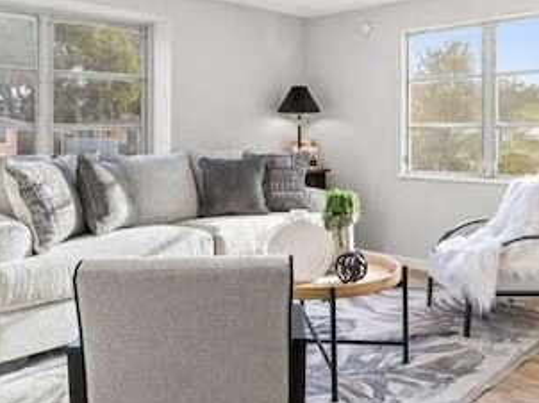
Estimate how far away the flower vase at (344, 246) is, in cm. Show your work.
Endpoints: (331, 229), (336, 264)
Physical size ≈ 18.1 cm
Size in the image = √((336 - 331)² + (264 - 229)²) = 35 px
Focal length ≈ 600 px
Distance = focal length × physical size / size in the image = 600 × 18.1 / 35 = 310.3 cm
